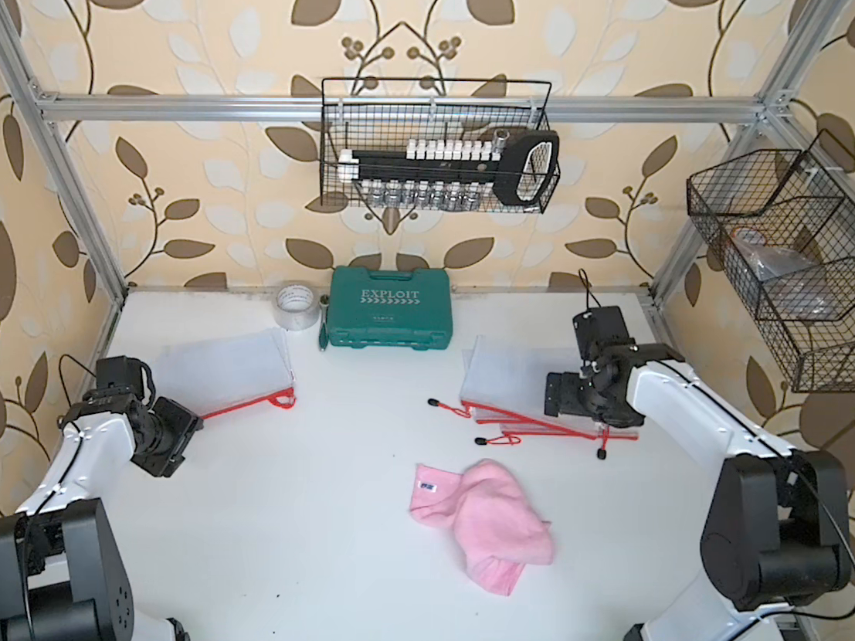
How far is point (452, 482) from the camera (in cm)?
94.6
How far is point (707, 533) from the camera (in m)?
0.52
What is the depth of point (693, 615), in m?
0.58
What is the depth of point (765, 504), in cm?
46.7
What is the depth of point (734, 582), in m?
0.48
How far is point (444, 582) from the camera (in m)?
0.85
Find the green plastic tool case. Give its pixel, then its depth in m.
(410, 309), 1.149 m
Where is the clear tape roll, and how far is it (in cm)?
(296, 306), 119.2 cm
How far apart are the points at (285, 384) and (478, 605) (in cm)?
49.3
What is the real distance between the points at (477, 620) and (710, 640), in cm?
32.8
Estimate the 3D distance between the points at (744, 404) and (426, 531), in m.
0.62
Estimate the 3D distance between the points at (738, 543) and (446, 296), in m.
0.77
